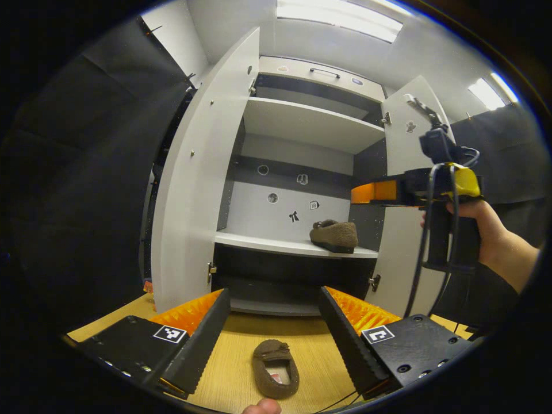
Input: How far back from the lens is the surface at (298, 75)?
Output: 46 cm
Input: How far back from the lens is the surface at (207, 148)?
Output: 26 cm
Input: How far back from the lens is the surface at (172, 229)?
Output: 20 cm
